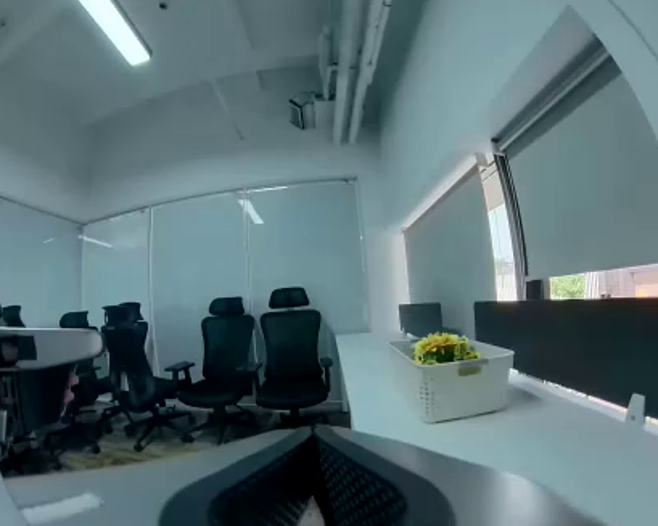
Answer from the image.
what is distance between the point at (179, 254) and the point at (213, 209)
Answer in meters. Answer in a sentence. The direct distance between the point at (179, 254) and the point at (213, 209) works out to 0.59 m.
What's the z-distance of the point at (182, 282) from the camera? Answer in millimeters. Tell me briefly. The point at (182, 282) sits 2287 mm from the camera.
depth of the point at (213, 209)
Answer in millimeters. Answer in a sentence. The camera is separated from the point at (213, 209) by 2434 mm.
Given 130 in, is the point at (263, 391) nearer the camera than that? yes
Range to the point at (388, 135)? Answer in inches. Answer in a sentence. Measured from the camera, the point at (388, 135) is 87 in away.
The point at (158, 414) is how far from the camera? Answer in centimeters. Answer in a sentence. From the viewpoint of this photo, the point at (158, 414) is 160 cm away.
